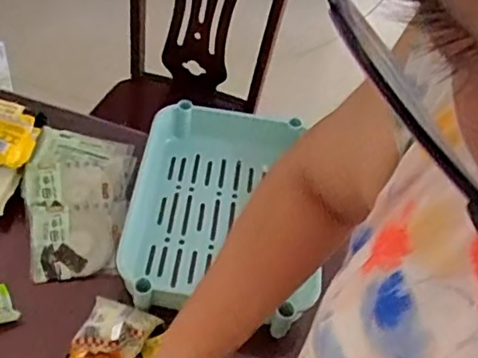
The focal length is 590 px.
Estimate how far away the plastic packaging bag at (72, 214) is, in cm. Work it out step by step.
Endpoints: (63, 129), (63, 280)
True size ≈ 22.3 cm
Apparent size = 280 - 129 = 151 px
Depth = focal length × true size / apparent size = 590 × 22.3 / 151 = 87.1 cm
